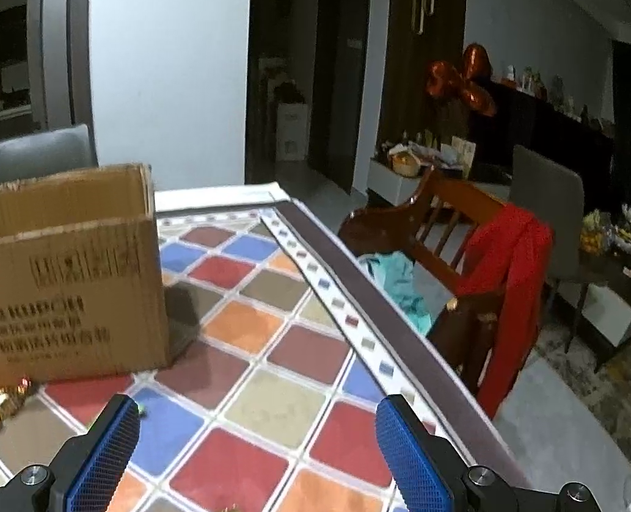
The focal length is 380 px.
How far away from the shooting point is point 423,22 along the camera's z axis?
7.004ft

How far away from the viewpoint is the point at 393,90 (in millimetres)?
2380

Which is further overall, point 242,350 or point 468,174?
point 468,174

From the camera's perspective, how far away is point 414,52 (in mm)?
2259

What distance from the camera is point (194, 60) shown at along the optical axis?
1223mm

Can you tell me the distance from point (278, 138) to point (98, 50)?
253.9cm

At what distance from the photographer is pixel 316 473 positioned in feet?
0.795

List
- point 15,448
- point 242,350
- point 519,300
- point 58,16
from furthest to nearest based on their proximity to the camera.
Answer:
point 58,16 → point 519,300 → point 242,350 → point 15,448

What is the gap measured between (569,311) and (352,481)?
7.452 feet

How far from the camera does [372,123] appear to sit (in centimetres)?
256.7

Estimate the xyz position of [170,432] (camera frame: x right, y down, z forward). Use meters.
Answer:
(-0.109, 0.136, 0.253)

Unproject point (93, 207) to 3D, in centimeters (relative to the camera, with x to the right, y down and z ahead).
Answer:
(-22.8, -5.6, 34.1)

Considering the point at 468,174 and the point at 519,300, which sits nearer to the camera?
the point at 519,300

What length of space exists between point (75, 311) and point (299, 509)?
220 millimetres

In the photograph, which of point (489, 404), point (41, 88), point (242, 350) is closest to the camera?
point (242, 350)

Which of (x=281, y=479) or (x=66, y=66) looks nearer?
(x=281, y=479)

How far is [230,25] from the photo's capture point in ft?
3.960

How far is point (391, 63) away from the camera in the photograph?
2.281m

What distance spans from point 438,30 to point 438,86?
1.425 ft

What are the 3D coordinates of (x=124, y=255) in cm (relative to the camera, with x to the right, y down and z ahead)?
(-13.2, -0.2, 23.8)

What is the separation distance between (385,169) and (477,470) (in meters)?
2.473

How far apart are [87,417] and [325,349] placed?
231 millimetres

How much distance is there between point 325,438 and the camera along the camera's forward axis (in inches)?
10.67
